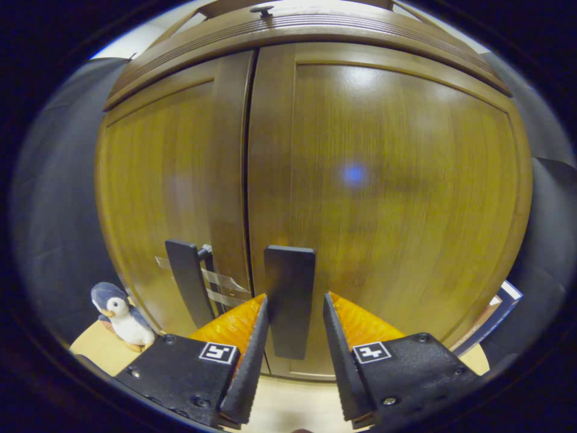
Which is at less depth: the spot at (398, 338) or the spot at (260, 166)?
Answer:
The spot at (398, 338).
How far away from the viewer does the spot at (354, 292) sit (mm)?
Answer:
~144 mm.
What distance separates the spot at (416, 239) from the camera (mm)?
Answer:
~120 mm.
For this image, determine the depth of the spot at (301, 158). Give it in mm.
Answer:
~125 mm.
